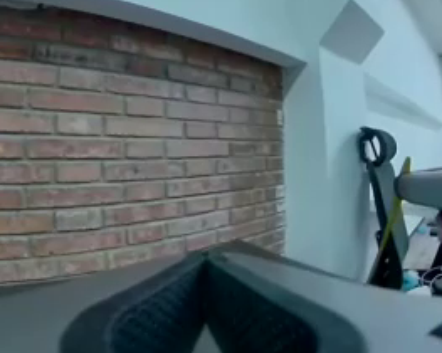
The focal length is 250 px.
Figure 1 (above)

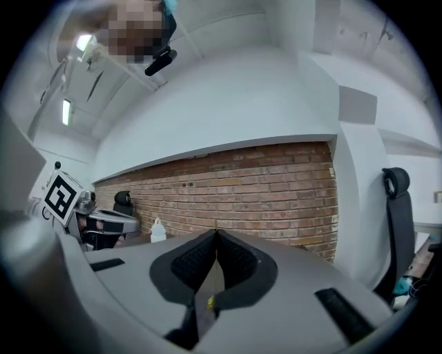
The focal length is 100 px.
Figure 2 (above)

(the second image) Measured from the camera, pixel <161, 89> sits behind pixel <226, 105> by 18.3 inches.
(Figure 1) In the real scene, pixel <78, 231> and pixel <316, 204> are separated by 31.6 inches, point to point.
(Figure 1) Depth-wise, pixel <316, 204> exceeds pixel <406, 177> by 30.1 inches.
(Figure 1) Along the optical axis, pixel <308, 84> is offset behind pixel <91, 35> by 14.3 inches.
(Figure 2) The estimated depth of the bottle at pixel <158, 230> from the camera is 18.7 inches.
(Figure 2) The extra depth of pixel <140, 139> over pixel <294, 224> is 19.6 inches.
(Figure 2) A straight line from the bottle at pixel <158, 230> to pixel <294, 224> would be 30.8 inches long.
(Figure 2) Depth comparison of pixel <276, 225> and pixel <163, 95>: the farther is pixel <163, 95>.
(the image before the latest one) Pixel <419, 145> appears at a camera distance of 102.7 inches.
